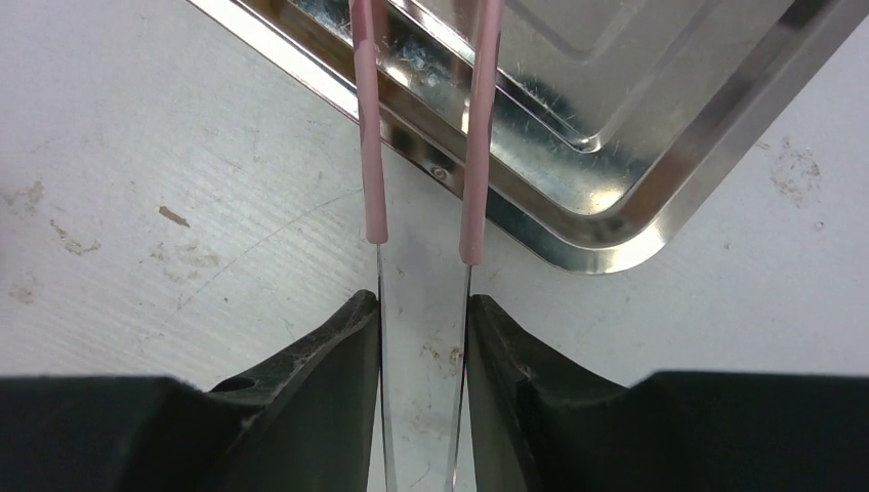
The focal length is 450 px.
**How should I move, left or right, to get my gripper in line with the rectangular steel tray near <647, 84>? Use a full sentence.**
To bring the tool in line with the rectangular steel tray near <647, 84>, nudge it right.

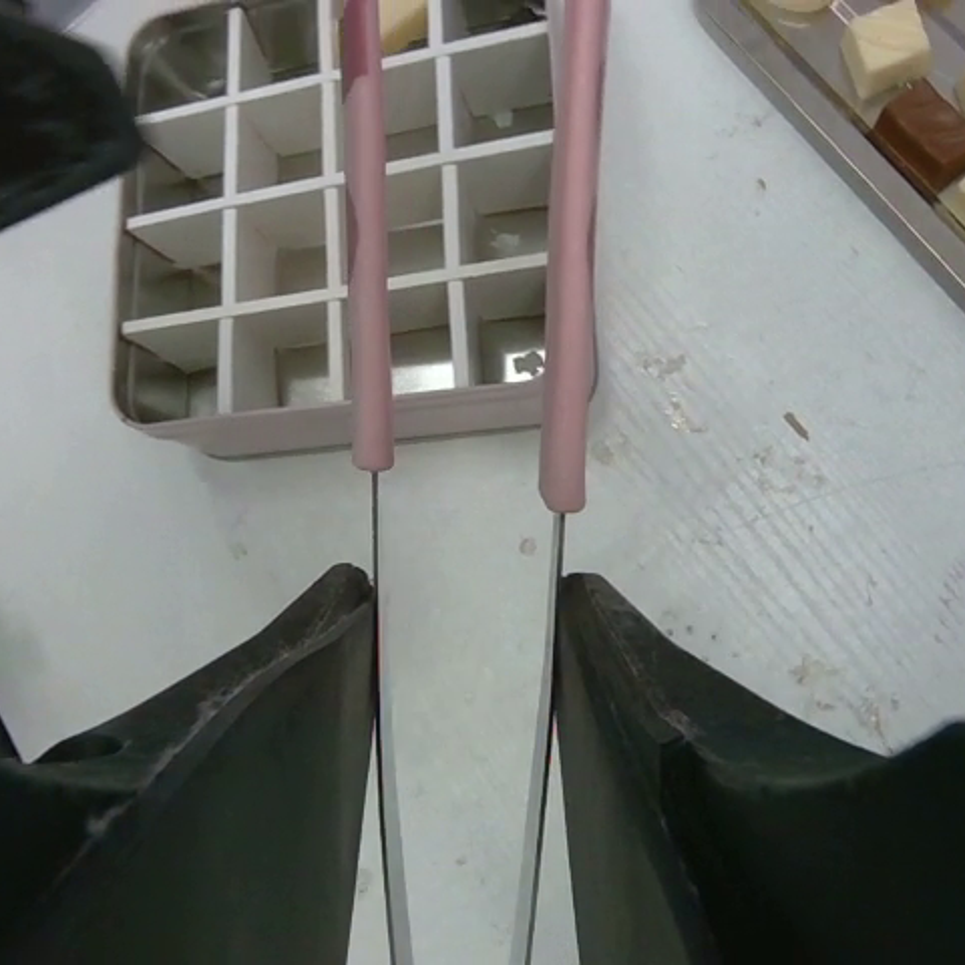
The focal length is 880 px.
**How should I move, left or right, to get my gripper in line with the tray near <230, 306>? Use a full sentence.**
To bring the tool in line with the tray near <230, 306>, nudge it left.

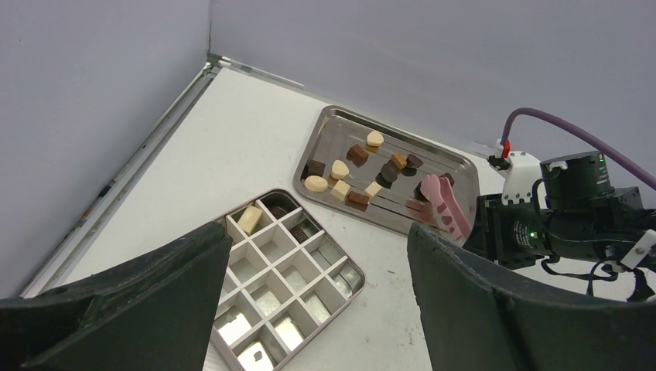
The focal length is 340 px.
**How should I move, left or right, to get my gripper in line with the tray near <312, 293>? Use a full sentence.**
To bring the tool in line with the tray near <312, 293>, nudge it left.

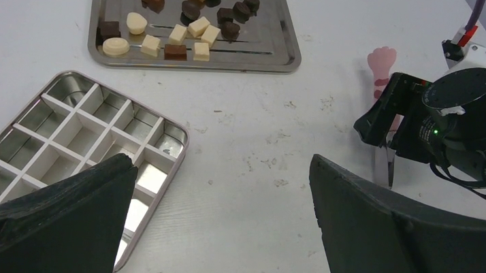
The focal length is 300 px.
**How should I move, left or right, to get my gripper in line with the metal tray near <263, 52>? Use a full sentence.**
To bring the tool in line with the metal tray near <263, 52>, nudge it right.

